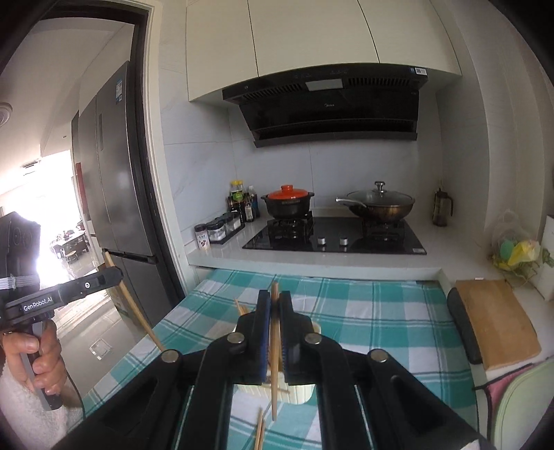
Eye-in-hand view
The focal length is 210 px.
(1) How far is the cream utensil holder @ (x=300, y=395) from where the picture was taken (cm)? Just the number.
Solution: 29.5
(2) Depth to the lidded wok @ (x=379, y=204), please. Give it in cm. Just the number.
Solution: 70.9
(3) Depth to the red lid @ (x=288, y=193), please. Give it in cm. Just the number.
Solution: 92.9
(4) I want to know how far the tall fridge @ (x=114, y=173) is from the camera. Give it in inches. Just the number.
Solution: 32.9
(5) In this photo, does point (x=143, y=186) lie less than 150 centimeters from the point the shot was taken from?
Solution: yes
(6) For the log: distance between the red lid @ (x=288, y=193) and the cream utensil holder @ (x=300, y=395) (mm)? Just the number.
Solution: 791
